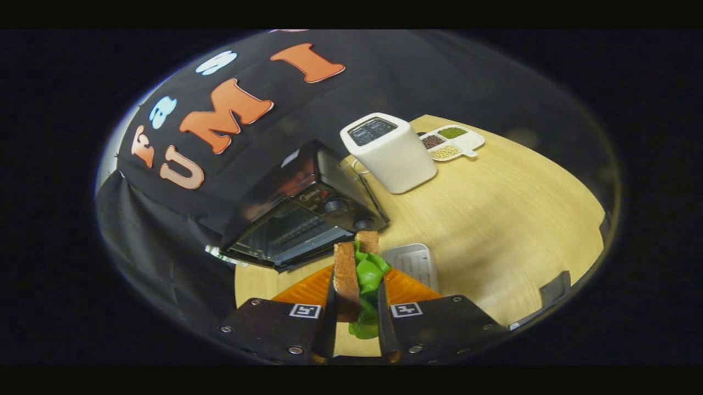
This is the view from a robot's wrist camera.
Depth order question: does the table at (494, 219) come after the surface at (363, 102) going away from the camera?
no
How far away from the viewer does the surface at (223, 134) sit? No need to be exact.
around 54 cm
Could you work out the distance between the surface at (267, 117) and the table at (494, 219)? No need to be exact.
around 78 cm
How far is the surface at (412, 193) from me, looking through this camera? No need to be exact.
around 36 cm
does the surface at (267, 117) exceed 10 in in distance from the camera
yes
